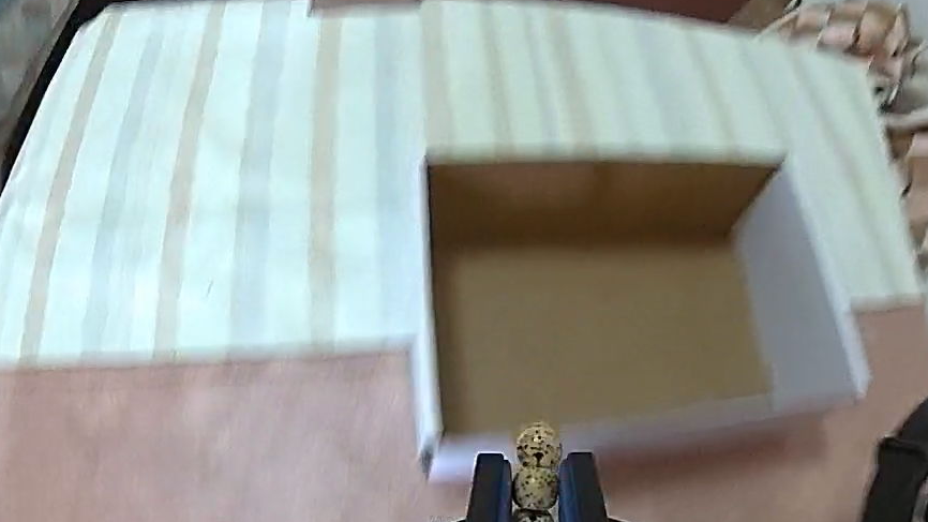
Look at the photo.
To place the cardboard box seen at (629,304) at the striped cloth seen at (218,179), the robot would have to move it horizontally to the left in the image.
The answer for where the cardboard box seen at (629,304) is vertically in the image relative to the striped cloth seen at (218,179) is down.
